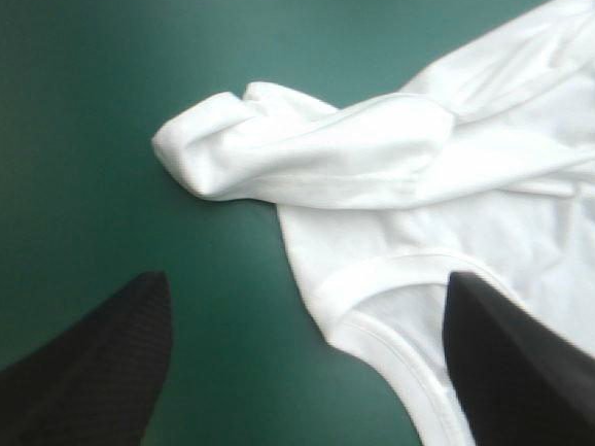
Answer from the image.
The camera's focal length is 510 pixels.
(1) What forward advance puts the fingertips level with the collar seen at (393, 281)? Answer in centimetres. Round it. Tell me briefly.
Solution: 18 cm along the approach axis.
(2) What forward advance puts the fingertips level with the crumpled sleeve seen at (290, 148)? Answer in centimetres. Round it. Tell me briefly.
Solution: 20 cm along the approach axis.
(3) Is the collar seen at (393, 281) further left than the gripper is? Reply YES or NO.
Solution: NO
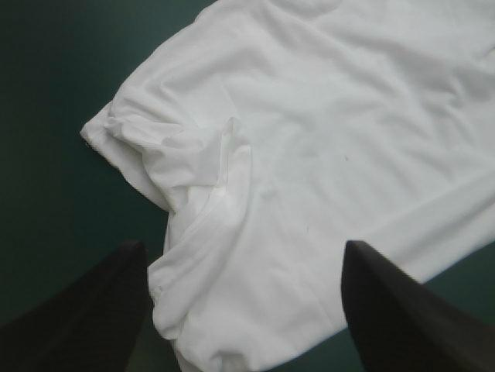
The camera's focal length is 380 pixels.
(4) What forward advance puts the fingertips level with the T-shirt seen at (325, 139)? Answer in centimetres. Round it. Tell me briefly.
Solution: 21 cm along the approach axis.
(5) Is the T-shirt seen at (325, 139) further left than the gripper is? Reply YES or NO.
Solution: NO
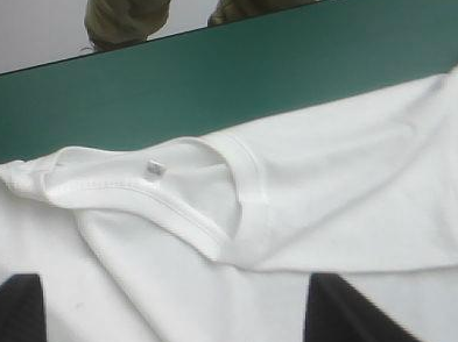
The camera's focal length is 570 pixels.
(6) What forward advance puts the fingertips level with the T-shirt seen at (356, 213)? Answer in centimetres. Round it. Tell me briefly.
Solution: 30 cm along the approach axis.
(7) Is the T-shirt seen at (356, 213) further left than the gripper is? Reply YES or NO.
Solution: NO
